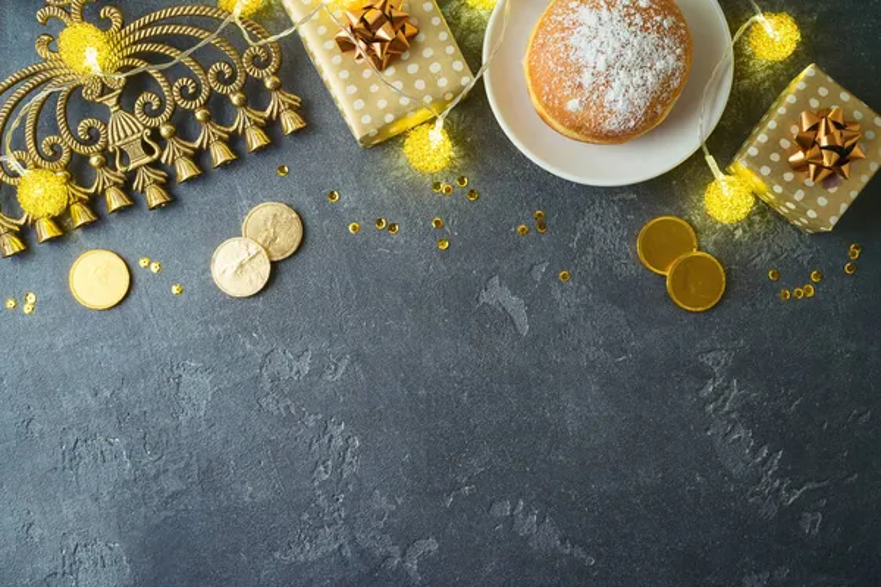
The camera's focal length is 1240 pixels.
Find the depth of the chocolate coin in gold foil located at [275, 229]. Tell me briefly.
Approximately 69.9 centimetres.
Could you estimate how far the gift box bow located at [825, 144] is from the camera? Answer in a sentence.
I'd estimate 65.7 centimetres.
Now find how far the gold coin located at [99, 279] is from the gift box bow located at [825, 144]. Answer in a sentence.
I get 40.6 centimetres.
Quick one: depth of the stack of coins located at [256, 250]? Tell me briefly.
About 69.8 centimetres from the camera.
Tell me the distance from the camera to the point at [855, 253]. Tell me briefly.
Maybe 70.0 centimetres.
